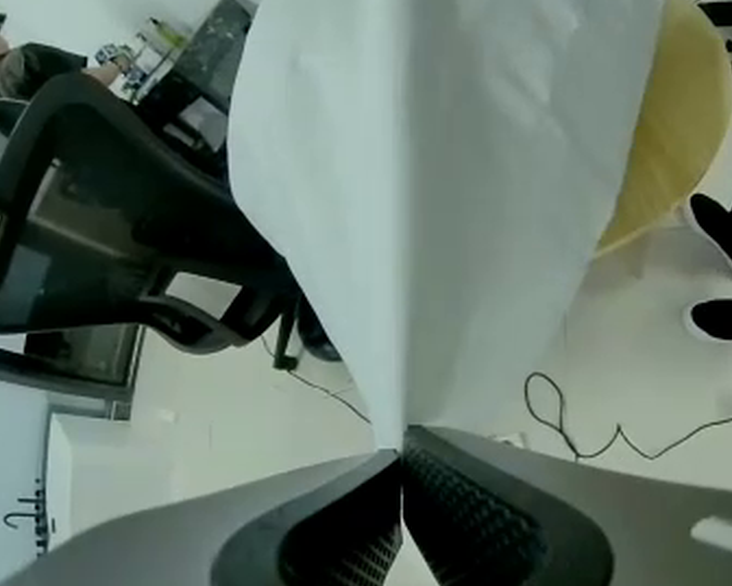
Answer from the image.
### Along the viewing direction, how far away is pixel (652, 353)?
about 26.1 inches

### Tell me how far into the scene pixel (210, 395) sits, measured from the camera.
about 63.6 inches

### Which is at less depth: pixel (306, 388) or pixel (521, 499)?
pixel (521, 499)

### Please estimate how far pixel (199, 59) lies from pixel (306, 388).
about 50.7 inches

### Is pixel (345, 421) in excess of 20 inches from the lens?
yes

